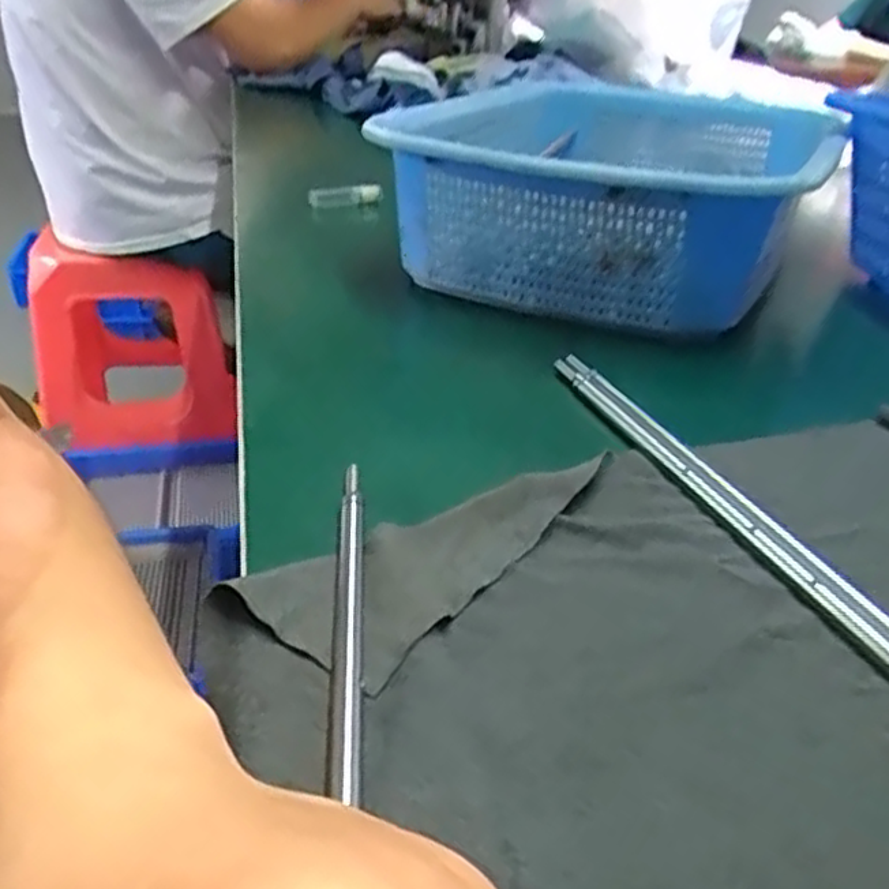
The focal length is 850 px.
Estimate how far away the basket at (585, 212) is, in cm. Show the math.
Edges: (363, 129), (828, 180)
True span ≈ 30.5 cm
Apparent span = √((828 − 363)² + (180 − 129)²) = 468 px
Distance = focal length × true span / apparent span = 850 × 30.5 / 468 = 55.4 cm
